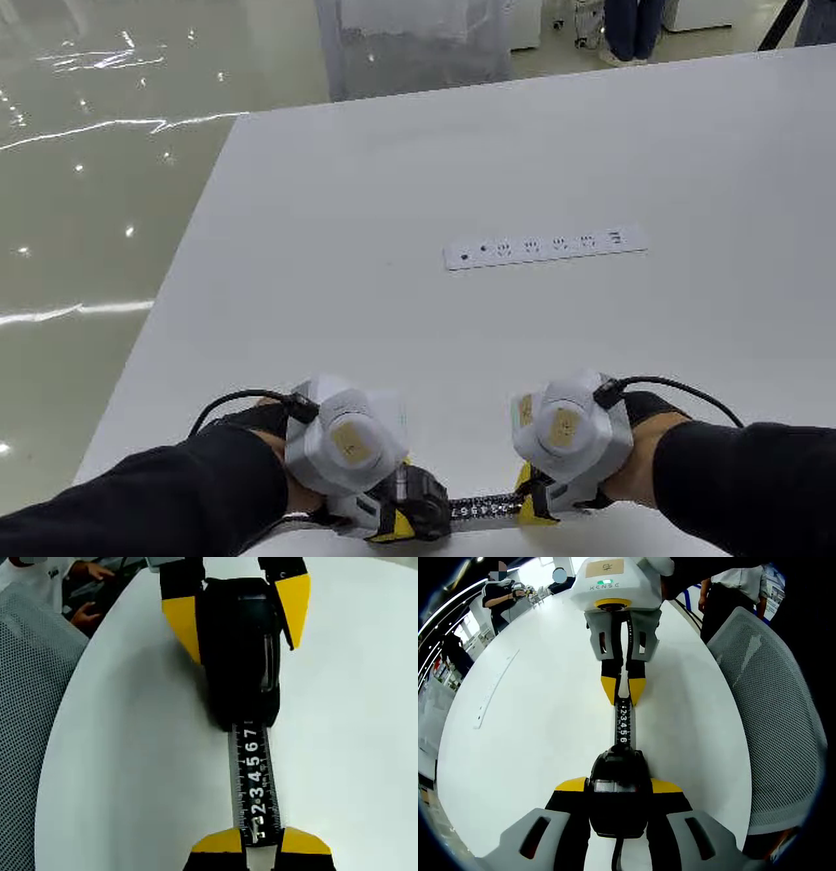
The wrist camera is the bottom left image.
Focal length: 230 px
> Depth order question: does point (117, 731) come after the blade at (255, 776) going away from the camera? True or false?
True.
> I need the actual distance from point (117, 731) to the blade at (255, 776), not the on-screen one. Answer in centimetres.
Just about 11.8 centimetres.
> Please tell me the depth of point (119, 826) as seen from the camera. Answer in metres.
Roughly 0.140 metres.
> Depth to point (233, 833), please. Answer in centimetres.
About 9.3 centimetres from the camera.
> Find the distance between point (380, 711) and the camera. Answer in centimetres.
Roughly 14.5 centimetres.
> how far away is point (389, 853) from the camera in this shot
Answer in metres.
Estimated at 0.092 metres.
